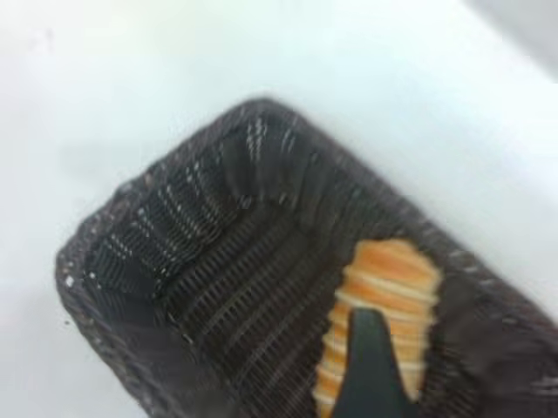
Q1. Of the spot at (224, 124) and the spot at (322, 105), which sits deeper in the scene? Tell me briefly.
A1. The spot at (322, 105) is the more distant one.

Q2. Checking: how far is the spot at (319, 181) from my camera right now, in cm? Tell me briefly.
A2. Somewhere near 37.6 centimetres.

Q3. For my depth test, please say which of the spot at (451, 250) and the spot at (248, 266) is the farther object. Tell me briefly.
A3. I'd go with the spot at (248, 266).

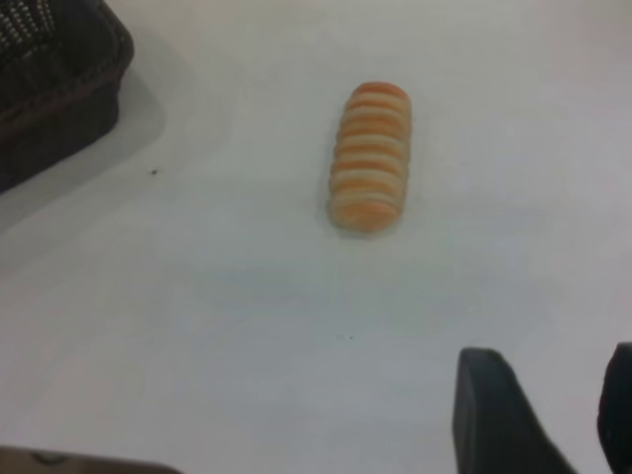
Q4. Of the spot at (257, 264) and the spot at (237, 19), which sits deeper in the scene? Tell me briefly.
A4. The spot at (237, 19) is the more distant one.

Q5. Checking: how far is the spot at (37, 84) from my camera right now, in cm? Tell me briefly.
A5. Somewhere near 53.7 centimetres.

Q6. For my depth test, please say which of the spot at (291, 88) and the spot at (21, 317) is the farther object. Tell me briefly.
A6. I'd go with the spot at (291, 88).

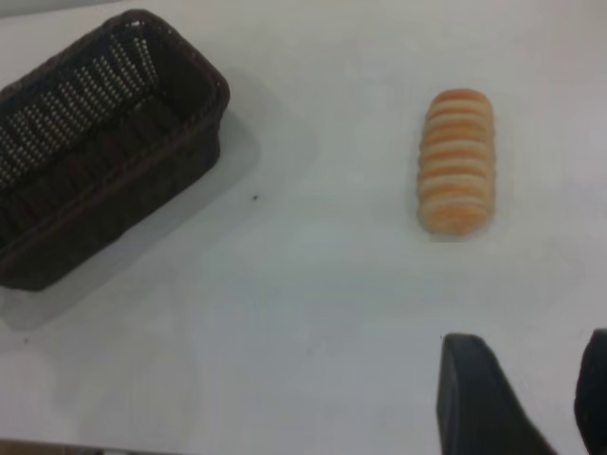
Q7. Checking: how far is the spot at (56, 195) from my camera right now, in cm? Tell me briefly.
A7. Somewhere near 57.9 centimetres.

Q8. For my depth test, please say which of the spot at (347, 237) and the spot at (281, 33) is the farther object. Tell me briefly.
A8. I'd go with the spot at (281, 33).

